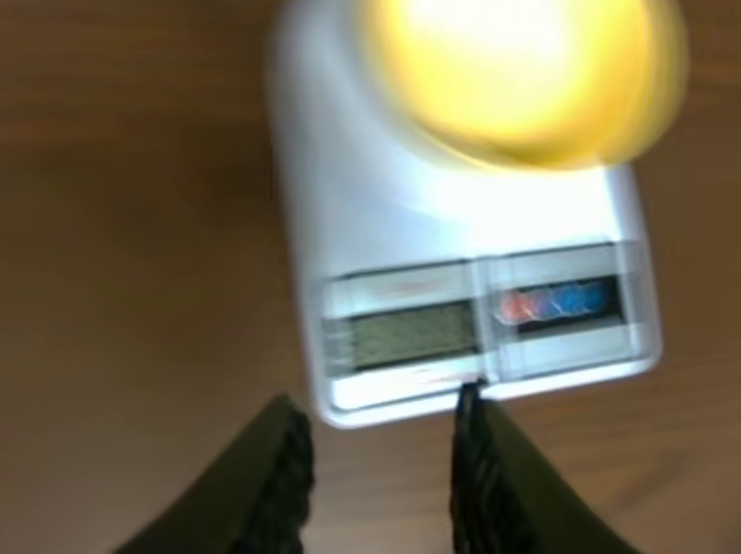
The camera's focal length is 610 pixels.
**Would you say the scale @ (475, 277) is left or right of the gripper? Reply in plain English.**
From what I can see, right.

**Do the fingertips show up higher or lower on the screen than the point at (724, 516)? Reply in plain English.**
The fingertips are higher in the shot.

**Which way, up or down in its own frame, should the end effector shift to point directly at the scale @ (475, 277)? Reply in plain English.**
It's down in the gripper's frame.

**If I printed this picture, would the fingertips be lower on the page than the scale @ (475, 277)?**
Yes.

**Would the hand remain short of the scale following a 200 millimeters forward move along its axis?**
No

